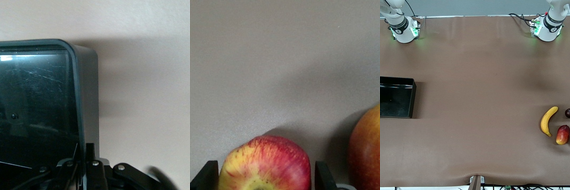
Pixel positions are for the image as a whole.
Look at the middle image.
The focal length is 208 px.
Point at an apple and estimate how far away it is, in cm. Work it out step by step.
Location: (267, 186)
Edge pixels: (219, 179), (310, 179)
Size in the image = 310 - 219 = 91 px
True size ≈ 6.0 cm
Distance = focal length · true size / size in the image = 208 · 6.0 / 91 = 13.7 cm
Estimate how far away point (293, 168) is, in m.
0.132
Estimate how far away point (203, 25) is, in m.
0.212
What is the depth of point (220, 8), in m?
0.210
